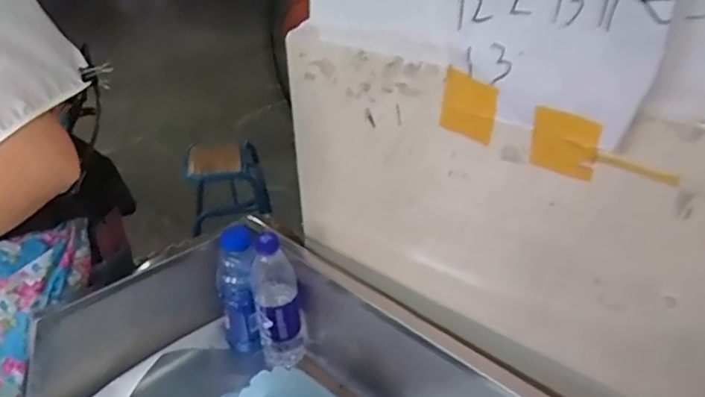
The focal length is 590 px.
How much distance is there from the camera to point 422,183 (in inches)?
26.23

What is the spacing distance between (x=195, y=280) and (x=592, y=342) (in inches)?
22.78

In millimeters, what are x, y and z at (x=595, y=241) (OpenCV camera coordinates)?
(226, 40, 550)

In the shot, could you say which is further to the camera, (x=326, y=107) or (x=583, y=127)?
(x=326, y=107)

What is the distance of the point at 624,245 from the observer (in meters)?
0.533

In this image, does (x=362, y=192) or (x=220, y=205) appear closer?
(x=362, y=192)

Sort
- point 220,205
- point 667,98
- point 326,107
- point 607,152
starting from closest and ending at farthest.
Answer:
1. point 667,98
2. point 607,152
3. point 326,107
4. point 220,205

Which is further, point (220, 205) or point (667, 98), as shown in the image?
point (220, 205)

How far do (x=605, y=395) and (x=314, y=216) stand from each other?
43.0 centimetres

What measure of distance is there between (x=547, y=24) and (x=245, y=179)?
1702mm

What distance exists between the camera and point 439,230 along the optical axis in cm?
68.6

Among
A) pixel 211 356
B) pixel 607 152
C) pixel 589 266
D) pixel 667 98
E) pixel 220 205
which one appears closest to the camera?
pixel 667 98

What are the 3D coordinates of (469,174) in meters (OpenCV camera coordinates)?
(0.123, -0.025, 0.621)

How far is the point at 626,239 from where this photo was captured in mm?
530

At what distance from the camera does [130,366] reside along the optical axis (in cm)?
86.3

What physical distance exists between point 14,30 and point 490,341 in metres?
0.608

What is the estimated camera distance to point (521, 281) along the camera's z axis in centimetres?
62.8

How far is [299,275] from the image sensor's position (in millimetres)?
855

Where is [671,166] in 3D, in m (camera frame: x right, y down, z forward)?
(0.254, -0.025, 0.472)

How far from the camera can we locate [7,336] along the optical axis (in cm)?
76.8

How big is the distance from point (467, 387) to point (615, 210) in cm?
32.5

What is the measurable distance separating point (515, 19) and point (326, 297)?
1.600ft

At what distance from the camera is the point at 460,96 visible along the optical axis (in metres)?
0.588
